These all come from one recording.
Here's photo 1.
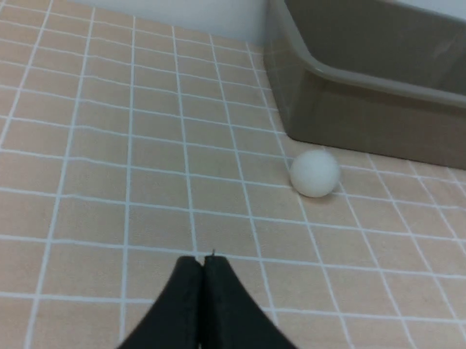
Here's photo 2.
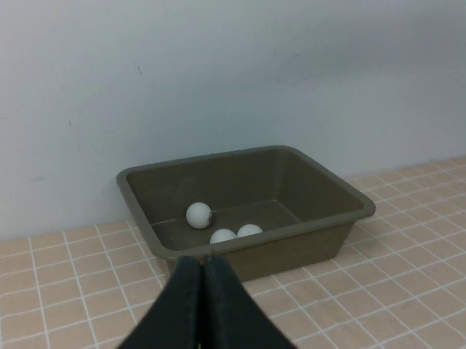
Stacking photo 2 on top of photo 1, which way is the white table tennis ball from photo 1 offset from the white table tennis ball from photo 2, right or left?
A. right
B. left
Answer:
A.
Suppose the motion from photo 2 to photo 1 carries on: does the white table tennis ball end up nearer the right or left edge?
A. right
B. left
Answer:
A.
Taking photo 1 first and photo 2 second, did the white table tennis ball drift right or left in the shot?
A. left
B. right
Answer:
A.
